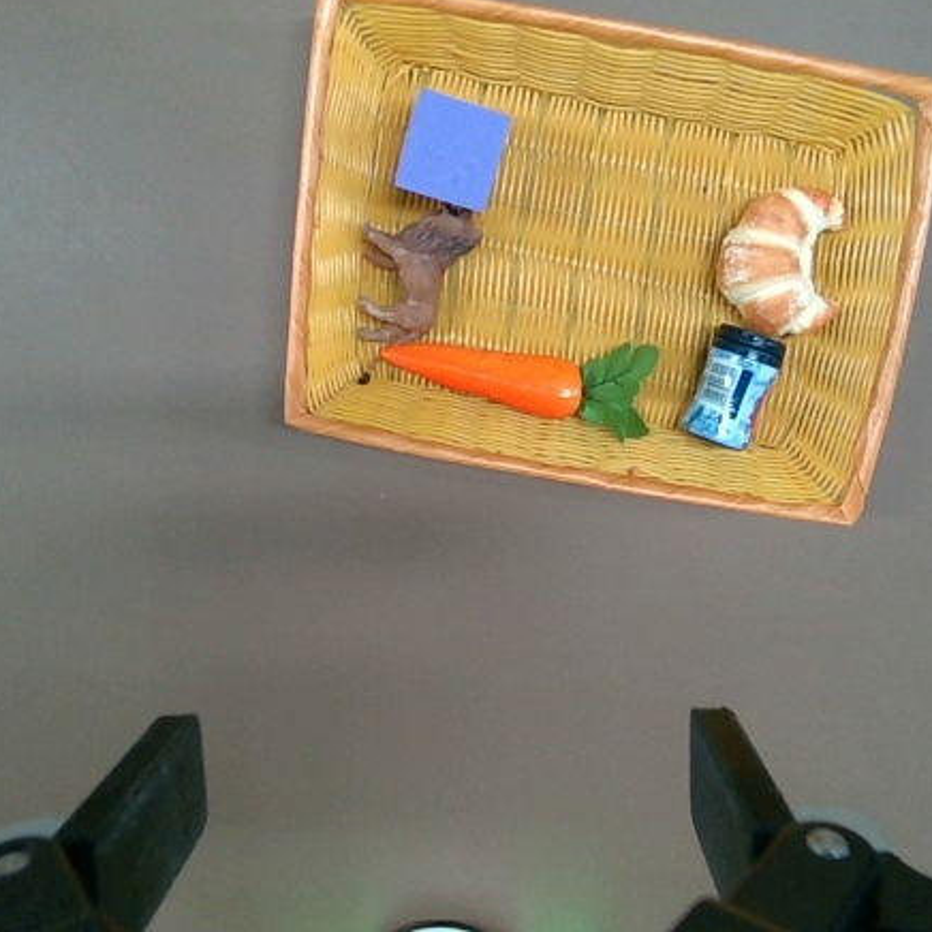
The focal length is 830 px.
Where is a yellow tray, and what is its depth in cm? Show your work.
Location: (565, 467)
Opposite edges: (300, 201), (911, 306)
Apparent size = √((911 − 300)² + (306 − 201)²) = 620 px
Actual size ≈ 39.2 cm
Distance = focal length × actual size ÷ apparent size = 830 × 39.2 ÷ 620 = 52.5 cm
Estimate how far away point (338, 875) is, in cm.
66.2
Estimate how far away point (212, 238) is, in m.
0.588
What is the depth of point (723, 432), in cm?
55.6
